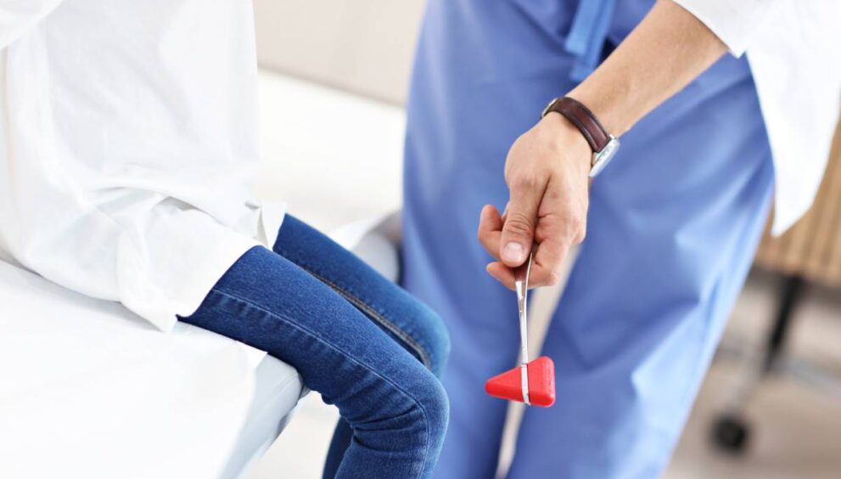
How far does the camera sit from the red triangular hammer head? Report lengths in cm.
The distance from the camera to the red triangular hammer head comes out to 114.2 cm.
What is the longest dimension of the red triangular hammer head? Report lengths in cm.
Tip to tip, the red triangular hammer head measures about 5.5 cm.
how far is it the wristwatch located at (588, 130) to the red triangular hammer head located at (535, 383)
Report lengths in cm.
Straight-line distance, the wristwatch located at (588, 130) to the red triangular hammer head located at (535, 383): 22.8 cm.
